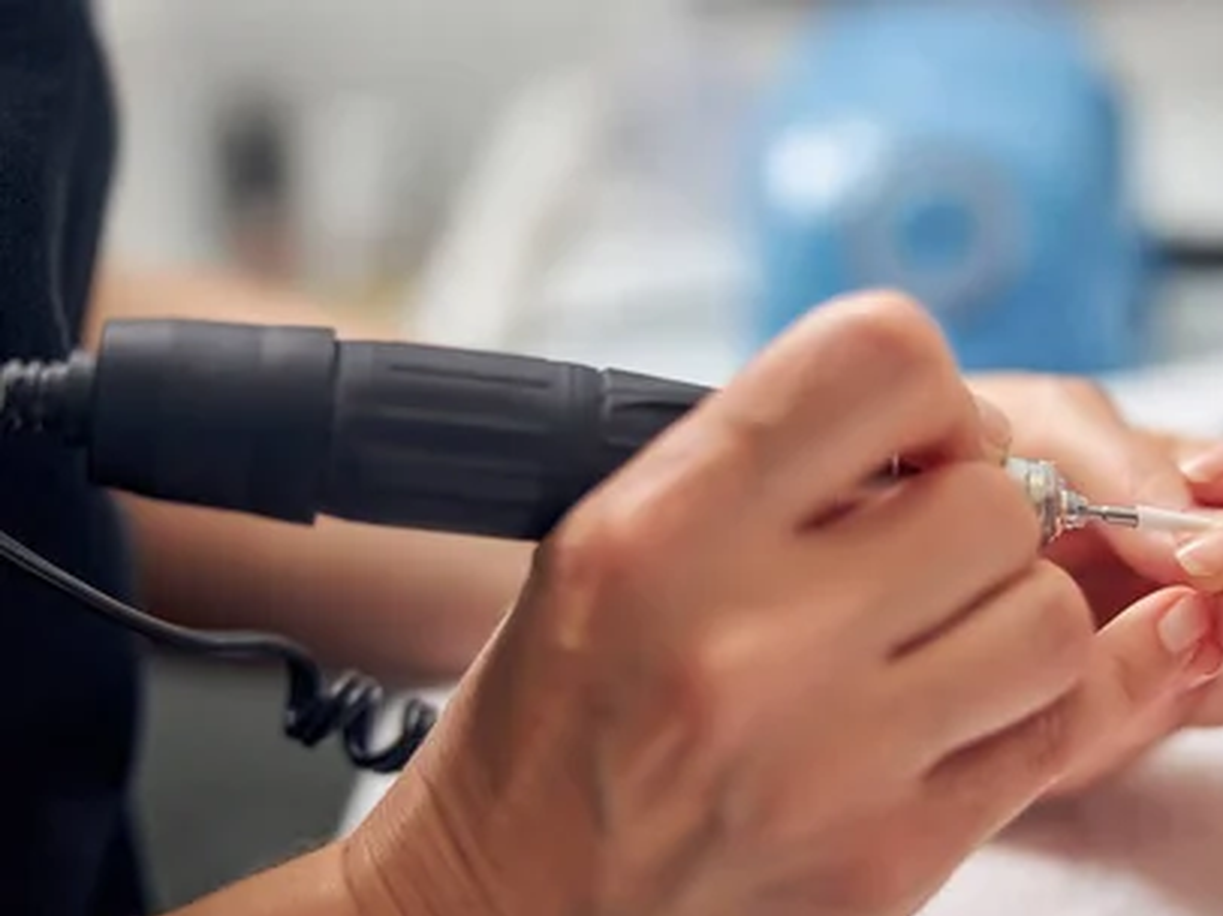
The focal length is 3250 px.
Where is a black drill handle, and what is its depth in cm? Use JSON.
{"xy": [362, 426], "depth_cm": 49.2}
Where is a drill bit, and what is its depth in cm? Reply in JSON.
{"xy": [1146, 516], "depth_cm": 57.2}
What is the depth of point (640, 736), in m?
0.484
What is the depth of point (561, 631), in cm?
48.5
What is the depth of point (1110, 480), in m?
0.613
